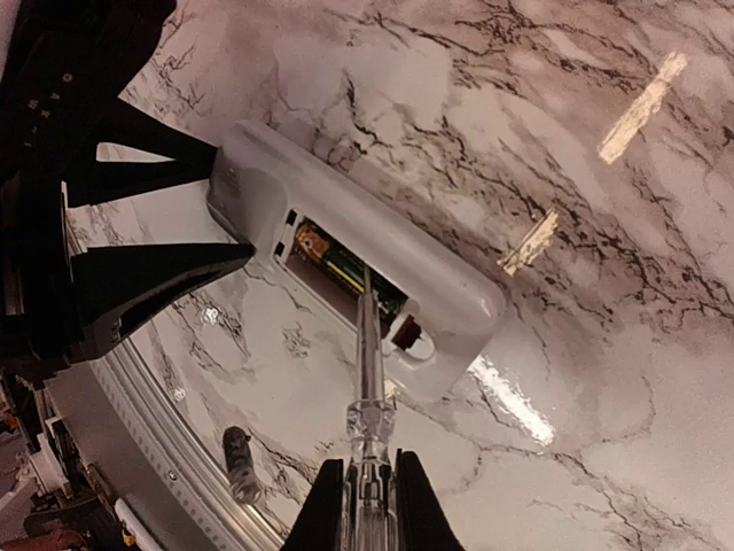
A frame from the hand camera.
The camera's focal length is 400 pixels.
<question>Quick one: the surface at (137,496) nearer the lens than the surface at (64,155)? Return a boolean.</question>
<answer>false</answer>
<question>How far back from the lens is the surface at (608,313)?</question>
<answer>4.2in</answer>
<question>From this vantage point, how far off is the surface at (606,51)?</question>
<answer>3.5in</answer>
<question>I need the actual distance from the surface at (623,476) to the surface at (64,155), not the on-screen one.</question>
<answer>7.7in</answer>
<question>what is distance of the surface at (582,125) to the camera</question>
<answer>3.9in</answer>
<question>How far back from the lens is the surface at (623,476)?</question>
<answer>4.3in</answer>
